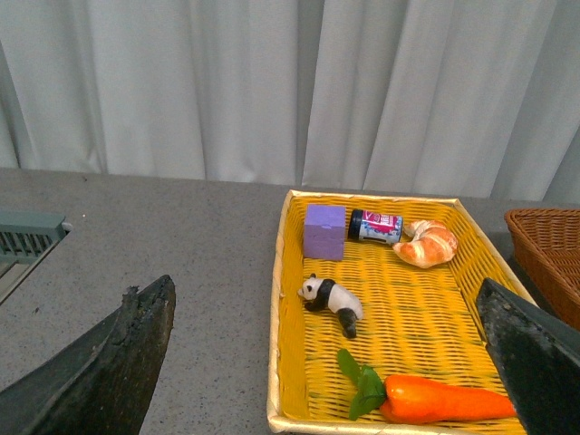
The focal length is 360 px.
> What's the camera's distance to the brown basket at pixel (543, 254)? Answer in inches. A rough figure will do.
about 19 inches
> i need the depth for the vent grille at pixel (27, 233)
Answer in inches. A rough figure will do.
about 23 inches
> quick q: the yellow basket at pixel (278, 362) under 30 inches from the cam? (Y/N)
Y
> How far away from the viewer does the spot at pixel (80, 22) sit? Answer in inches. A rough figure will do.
about 24 inches
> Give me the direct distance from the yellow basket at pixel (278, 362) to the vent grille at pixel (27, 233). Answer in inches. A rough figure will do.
about 20 inches
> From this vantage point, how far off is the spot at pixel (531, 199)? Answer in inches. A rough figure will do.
about 30 inches
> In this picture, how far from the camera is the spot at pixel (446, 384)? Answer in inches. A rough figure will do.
about 14 inches
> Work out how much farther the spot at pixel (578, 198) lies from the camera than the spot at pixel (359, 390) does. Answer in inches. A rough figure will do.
about 16 inches
